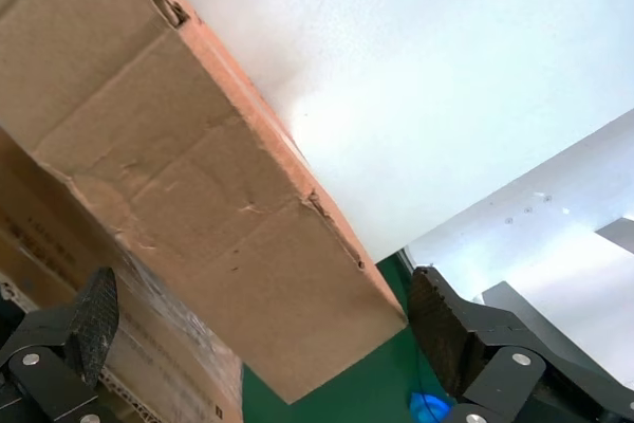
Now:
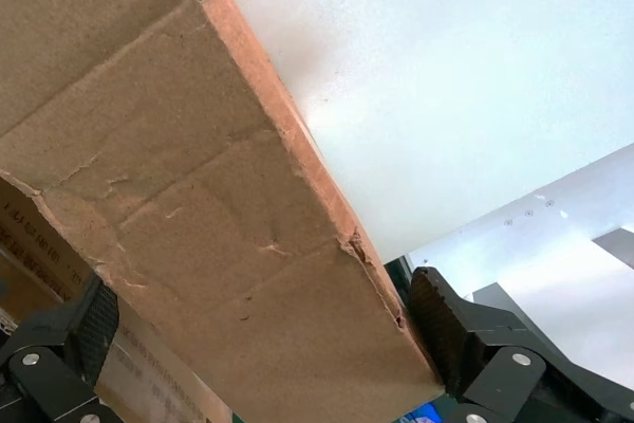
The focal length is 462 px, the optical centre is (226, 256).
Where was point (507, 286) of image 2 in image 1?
[516, 284]
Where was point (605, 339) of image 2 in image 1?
[616, 327]
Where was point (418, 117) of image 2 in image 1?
[392, 122]
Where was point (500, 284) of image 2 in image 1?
[508, 283]
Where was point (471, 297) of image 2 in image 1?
[481, 297]
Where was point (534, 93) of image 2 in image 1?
[495, 92]
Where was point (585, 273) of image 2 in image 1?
[592, 264]
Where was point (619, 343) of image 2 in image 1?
[630, 329]
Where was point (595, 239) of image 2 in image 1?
[598, 230]
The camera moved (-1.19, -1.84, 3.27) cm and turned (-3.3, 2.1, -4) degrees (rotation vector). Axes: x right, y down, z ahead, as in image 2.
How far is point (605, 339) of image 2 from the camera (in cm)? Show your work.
In image 1: (616, 327)
Lens distortion: small
Corrected for the turn = (616, 327) rotated by (3.3, -2.1, 4) degrees = (580, 324)
Shift in x = 580 - 605 = -25 px
Pixels from centre = 580 - 226 = 354 px
Depth = (focal length * move right - pixels from centre * move ahead) / shift = (462 * (-1.19) - 354 * 3.27) / (-25) = (-549.78 - 1157.58) / (-25) = -1707.36 / (-25) = 68.3 cm
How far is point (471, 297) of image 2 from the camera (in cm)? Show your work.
In image 1: (481, 297)
Lens distortion: small
Corrected for the turn = (481, 297) rotated by (3.3, -2.1, 4) degrees = (456, 286)
Shift in x = 456 - 471 = -15 px
Pixels from centre = 456 - 226 = 230 px
Depth = (focal length * move right - pixels from centre * move ahead) / shift = (462 * (-1.19) - 230 * 3.27) / (-15) = (-549.78 - 752.1) / (-15) = -1301.88 / (-15) = 86.8 cm
